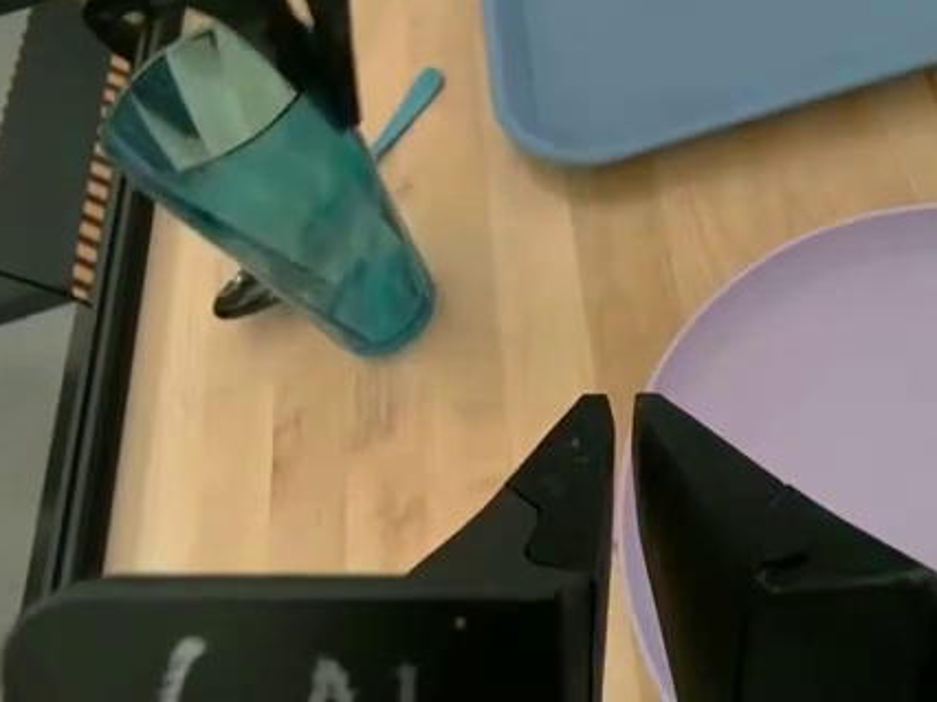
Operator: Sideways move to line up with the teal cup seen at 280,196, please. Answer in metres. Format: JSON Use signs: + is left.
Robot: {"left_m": 0.119}
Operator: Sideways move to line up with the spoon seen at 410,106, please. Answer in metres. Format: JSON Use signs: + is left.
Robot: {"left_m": 0.107}
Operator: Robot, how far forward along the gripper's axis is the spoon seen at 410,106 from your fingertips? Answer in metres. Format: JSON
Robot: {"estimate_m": 0.374}
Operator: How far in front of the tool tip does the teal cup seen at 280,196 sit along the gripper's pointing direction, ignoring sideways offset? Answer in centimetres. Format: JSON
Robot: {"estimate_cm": 17.7}
